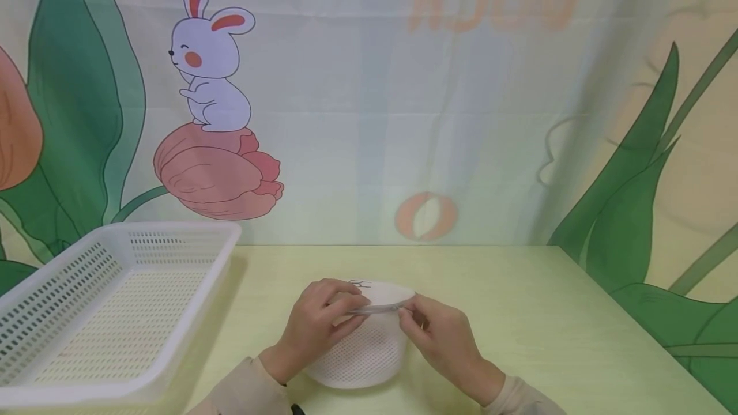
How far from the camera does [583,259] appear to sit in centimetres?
65.4

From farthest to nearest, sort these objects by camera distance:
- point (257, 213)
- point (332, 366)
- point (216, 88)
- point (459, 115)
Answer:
point (257, 213) > point (459, 115) > point (216, 88) > point (332, 366)

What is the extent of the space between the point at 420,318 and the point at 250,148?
439mm

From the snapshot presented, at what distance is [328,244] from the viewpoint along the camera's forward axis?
696 mm

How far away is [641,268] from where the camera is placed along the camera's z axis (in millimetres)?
511

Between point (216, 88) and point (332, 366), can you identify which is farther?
point (216, 88)

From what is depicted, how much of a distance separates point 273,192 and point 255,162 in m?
0.075

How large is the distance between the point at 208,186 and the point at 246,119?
182mm

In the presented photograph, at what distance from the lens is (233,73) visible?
0.482 metres

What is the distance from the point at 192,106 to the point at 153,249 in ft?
1.060

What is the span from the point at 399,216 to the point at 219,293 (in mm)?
396

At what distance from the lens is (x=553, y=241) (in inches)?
28.93

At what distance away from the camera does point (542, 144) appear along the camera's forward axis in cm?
58.6

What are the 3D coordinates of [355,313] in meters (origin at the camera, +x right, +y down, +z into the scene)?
(-0.017, 0.147, 0.374)

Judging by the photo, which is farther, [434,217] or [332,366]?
[434,217]

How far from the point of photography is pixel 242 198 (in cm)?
61.9

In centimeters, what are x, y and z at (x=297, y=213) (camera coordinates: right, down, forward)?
(-15.4, 1.3, 64.4)

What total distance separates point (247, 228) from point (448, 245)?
47.8cm

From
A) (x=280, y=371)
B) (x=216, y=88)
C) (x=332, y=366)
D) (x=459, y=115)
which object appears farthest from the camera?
(x=459, y=115)

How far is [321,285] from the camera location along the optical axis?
14.76 inches

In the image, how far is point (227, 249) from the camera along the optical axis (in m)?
0.513

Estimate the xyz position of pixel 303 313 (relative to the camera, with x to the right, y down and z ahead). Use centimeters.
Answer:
(-7.6, 13.6, 34.7)

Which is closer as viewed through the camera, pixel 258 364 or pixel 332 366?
pixel 258 364
